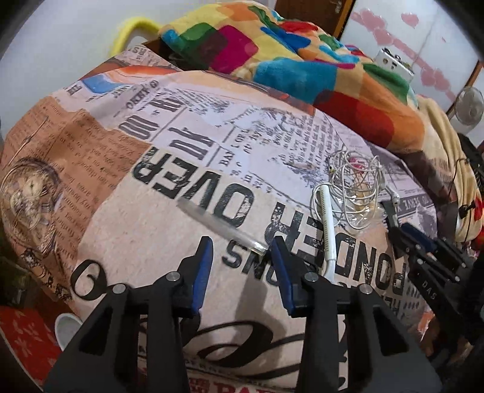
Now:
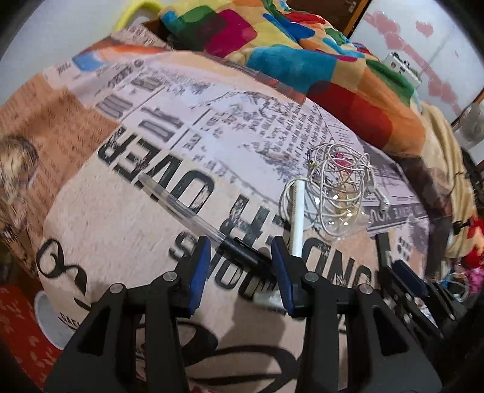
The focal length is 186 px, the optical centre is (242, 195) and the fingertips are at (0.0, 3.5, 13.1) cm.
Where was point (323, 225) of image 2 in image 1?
[348, 222]
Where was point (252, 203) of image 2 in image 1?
[288, 209]
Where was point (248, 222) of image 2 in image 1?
[287, 225]
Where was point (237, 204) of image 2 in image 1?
[276, 211]
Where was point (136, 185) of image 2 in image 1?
[179, 202]
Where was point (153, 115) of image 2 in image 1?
[182, 134]
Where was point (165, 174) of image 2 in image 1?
[207, 189]
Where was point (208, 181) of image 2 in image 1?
[247, 193]
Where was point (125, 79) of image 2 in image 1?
[142, 100]
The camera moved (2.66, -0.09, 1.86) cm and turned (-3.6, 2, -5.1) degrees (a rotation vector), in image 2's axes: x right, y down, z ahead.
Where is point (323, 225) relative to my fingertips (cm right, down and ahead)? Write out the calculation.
Same point in image 1: (348, 222)
Lens distortion: too large to triangulate
Depth ≈ 14.2 cm
Right of the camera ≈ 6.7 cm
Down from the camera ≈ 2.5 cm
From the fingertips = (right, down, depth) − fingertips = (6.7, 2.5, 14.2) − (0.0, 3.5, 13.1) = (6.7, -1.0, 1.1) cm
If I closed now, would that point be between the fingertips? no
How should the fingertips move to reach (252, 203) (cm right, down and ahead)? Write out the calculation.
Same point in image 1: (288, 209)
Lens distortion: small
Without the rotation = (288, 209) rotated by (3.6, -2, 5.1) degrees = (280, 201)
Shift in x = 280 − 252 = 28 px
Pixels from centre = 280 − 242 = 38 px
Depth = (focal length × move right − pixels from centre × move ahead) / shift = (186 × 2.66 − 38 × 1.86) / 28 = (494.76 − 70.68) / 28 = 424.08 / 28 = 15.1 cm
Right of the camera = (x − centre x) × depth / focal length = (252 − 242) × 15.1 / 186 = 0.8 cm
Down from the camera = (y − centre y) × depth / focal length = (203 − 195) × 15.1 / 186 = 0.6 cm
From the fingertips = (right, down, depth) − fingertips = (0.8, 0.6, 15.1) − (0.0, 3.5, 13.1) = (0.8, -2.9, 2.0) cm
If I closed now, would that point be between the fingertips? no
